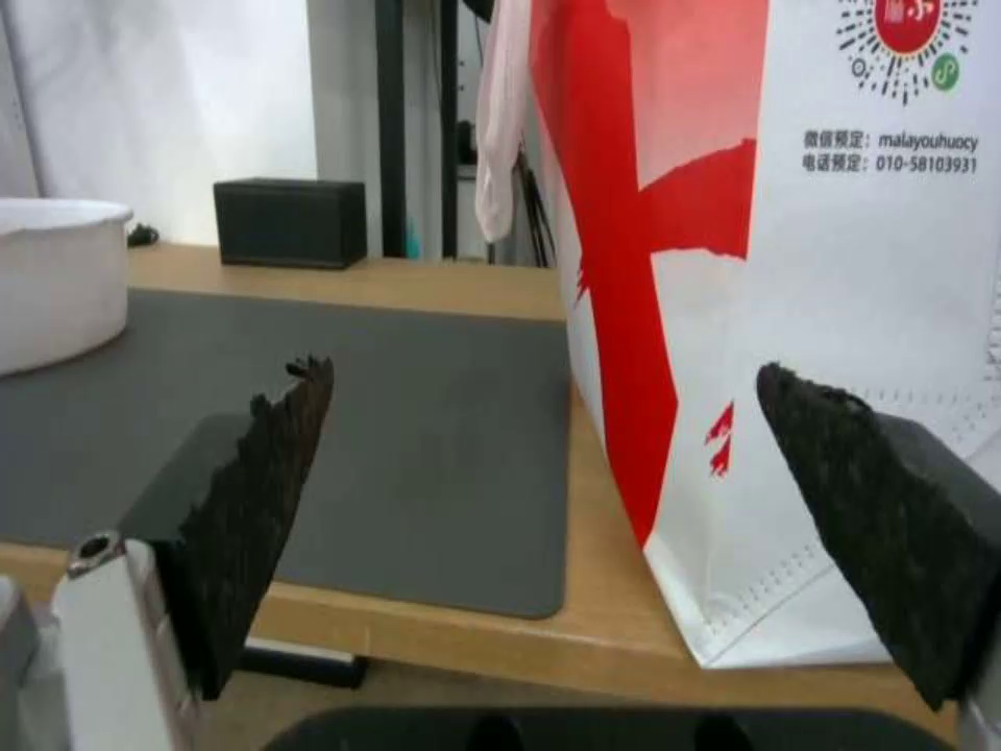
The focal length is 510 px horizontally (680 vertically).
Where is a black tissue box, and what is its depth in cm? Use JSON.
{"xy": [276, 222], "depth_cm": 79.3}
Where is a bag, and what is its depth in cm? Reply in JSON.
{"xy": [773, 173], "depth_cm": 18.7}
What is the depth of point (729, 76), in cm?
18.4
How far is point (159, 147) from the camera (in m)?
0.930
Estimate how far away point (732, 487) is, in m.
0.222
